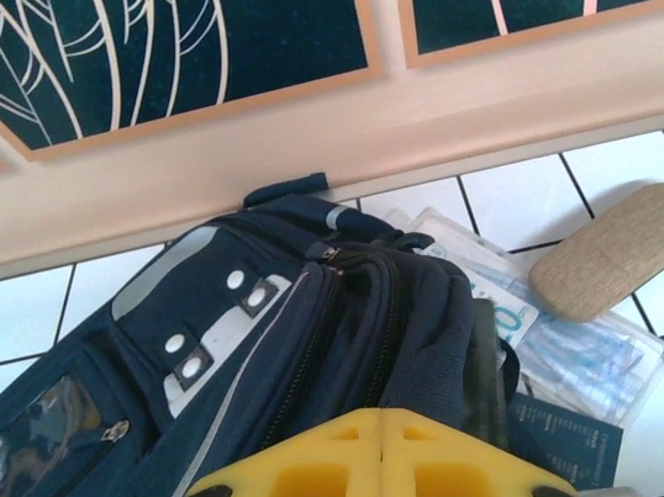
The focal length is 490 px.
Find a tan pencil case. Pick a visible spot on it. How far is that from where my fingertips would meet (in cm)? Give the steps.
Where the fingertips would meet: pixel (382, 432), depth ≈ 9.4 cm
Tan pencil case: pixel (631, 242), depth ≈ 35.8 cm
Ahead = object depth - fingertip depth = 35.8 - 9.4 = 26.4 cm
Right of the fingertips ≈ 18.7 cm
Down from the fingertips ≈ -4.3 cm
Straight-line distance = √(ahead² + right² + down²) = √(26.4² + 18.7² + (-4.3)²) = 32.6 cm
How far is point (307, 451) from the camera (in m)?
0.074
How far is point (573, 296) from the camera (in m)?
0.348
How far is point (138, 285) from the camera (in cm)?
38.5
